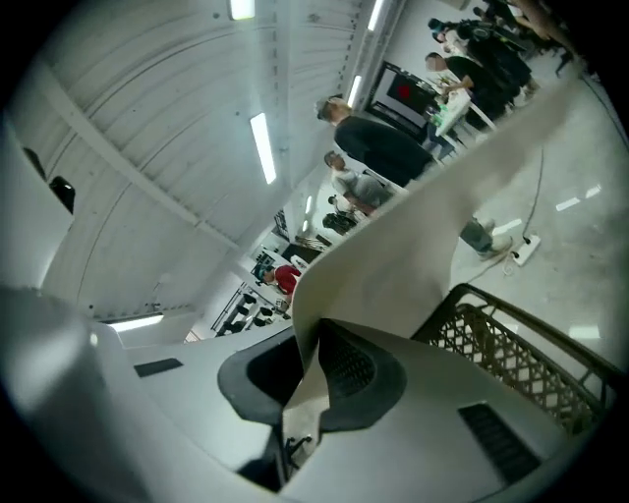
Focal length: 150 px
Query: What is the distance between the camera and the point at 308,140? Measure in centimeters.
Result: 296.4cm
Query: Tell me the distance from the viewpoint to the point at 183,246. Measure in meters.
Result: 1.766m
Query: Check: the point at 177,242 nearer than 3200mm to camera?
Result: Yes
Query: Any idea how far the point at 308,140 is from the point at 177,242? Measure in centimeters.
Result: 321.7cm
